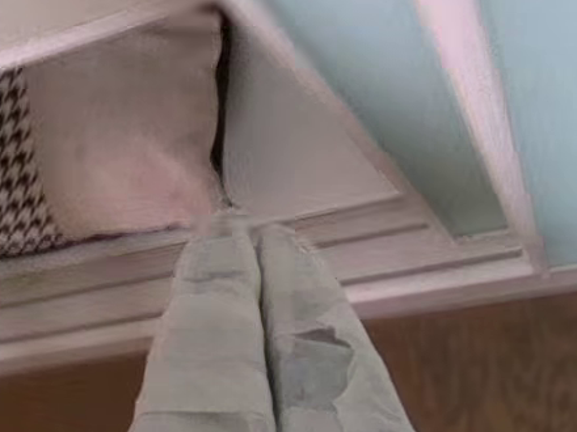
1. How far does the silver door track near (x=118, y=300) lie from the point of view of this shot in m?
0.897 meters
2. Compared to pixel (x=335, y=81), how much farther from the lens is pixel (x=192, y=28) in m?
0.419 meters
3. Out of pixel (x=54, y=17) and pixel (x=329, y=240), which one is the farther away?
Pixel (x=329, y=240)
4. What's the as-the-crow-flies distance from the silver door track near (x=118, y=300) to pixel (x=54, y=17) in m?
0.525 meters
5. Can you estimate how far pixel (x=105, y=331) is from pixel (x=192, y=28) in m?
0.333 meters
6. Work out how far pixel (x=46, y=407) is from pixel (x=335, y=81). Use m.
0.729 meters
